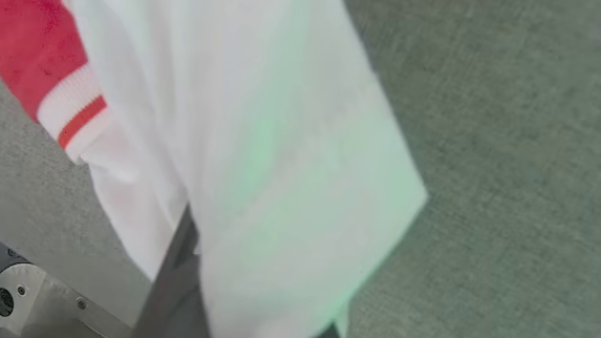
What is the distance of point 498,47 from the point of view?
11.5 cm

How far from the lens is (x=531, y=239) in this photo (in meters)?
0.13

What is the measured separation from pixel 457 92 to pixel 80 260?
13.2 centimetres

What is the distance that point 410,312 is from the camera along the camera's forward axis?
143 mm

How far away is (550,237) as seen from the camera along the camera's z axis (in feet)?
0.42

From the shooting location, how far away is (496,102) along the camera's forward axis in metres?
0.12

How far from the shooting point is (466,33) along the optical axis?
115 millimetres

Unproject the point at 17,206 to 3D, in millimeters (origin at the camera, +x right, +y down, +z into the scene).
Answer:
(-99, 14, 174)

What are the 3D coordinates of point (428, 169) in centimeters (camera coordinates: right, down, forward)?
(2.9, 0.0, 12.8)

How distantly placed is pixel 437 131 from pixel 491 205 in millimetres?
21

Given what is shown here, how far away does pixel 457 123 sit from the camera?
4.83 inches

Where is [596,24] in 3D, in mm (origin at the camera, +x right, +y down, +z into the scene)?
(59, -29, 110)

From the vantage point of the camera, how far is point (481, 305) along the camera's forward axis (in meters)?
0.14

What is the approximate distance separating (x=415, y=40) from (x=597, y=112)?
0.128 ft

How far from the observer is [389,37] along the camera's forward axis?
0.388 ft
